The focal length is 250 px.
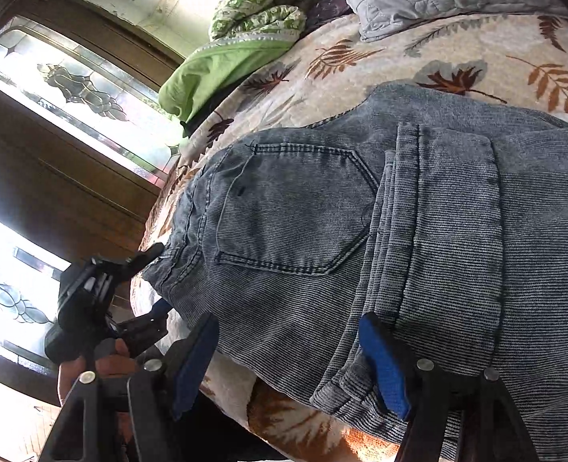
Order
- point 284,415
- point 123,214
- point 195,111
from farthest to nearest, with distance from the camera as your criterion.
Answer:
1. point 123,214
2. point 195,111
3. point 284,415

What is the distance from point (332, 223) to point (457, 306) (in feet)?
0.32

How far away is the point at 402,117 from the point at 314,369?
18.7 centimetres

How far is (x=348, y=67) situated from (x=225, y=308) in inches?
13.76

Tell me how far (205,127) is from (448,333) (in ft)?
1.83

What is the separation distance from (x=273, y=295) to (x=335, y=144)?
0.12 m

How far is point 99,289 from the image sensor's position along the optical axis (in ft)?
0.57

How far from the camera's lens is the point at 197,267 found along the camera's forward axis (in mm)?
220

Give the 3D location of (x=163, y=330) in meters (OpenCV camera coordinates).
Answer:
(-0.144, 0.116, 0.252)

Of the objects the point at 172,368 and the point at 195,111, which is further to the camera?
the point at 195,111

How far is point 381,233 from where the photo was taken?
135 millimetres

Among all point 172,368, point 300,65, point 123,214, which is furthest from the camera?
point 123,214

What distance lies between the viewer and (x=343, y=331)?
12.5 cm

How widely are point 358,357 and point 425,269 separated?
5.4cm

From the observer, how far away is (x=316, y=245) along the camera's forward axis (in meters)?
0.16

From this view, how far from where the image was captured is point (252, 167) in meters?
0.21

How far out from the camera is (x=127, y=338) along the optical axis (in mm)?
206

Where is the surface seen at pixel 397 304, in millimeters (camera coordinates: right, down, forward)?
(56, 35, 108)

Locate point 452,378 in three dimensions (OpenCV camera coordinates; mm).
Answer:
(60, 51, 60)

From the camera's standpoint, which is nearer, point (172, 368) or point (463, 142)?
point (172, 368)

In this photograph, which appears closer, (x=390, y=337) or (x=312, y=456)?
(x=390, y=337)

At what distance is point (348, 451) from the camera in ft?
0.33

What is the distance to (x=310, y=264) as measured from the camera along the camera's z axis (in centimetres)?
16.0
